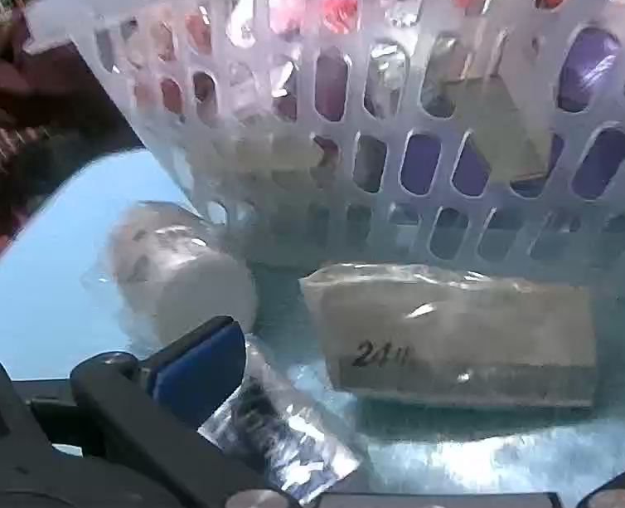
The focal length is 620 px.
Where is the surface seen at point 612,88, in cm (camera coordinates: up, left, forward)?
(3.7, -6.6, 12.3)

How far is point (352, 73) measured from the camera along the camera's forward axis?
156 millimetres

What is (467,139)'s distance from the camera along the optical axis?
0.15m

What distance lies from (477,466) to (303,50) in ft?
0.39

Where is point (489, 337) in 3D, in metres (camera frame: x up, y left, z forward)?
(-0.022, -0.045, 0.156)

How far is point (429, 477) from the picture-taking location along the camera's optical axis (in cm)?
15.4

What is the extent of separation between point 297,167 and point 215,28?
5.4 cm

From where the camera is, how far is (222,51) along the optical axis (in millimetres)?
171

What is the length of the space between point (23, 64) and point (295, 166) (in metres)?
0.94

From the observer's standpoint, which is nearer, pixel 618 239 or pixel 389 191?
pixel 618 239

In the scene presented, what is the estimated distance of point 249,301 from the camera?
0.709 feet

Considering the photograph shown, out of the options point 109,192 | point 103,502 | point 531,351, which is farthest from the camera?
point 109,192

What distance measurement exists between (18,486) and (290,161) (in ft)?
0.50

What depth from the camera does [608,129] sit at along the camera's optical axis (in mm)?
131

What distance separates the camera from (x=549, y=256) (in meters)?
0.17

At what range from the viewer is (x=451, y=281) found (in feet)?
0.53

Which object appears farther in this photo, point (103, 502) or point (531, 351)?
point (531, 351)

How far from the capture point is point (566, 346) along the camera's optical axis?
0.15m

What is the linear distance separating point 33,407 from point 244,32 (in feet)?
0.37

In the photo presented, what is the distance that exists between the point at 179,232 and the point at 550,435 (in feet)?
0.45

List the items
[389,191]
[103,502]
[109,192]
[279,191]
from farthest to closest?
1. [109,192]
2. [279,191]
3. [389,191]
4. [103,502]

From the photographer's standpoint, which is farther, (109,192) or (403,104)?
(109,192)

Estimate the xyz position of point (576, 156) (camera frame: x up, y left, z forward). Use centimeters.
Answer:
(2.4, -6.5, 14.1)
